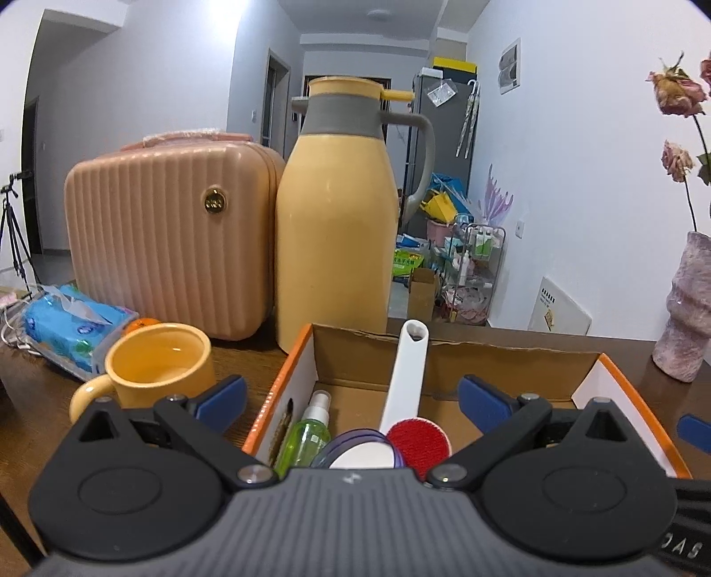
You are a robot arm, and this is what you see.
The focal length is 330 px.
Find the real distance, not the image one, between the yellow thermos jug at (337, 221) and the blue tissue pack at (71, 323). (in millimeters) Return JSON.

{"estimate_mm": 314}

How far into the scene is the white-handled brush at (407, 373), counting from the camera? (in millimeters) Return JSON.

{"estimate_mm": 260}

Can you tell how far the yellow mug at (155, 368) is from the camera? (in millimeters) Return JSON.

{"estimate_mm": 271}

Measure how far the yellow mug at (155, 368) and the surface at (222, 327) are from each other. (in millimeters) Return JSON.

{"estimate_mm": 107}

